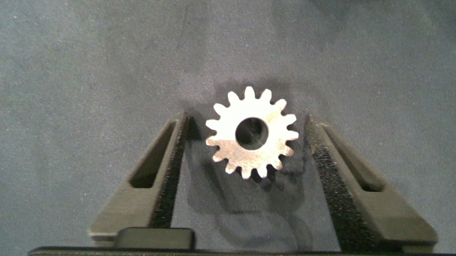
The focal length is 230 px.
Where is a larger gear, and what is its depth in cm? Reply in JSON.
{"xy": [249, 155], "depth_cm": 10.7}
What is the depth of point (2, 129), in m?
0.13
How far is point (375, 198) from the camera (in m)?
0.08
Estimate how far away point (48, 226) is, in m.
0.13
